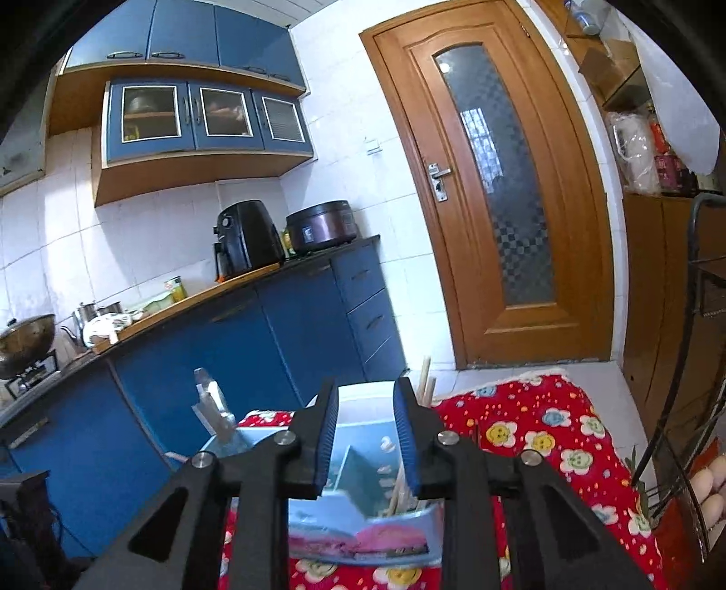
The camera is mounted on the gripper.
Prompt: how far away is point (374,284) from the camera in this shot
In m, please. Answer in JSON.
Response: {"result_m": 1.347}

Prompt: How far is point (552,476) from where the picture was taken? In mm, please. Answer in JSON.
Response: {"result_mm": 54}

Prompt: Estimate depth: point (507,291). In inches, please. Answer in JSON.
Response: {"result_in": 46.3}

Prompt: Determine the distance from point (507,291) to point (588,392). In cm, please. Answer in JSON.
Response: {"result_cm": 61.9}

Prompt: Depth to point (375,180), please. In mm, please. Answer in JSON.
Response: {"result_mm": 1268}

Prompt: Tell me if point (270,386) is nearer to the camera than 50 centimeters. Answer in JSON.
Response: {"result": false}

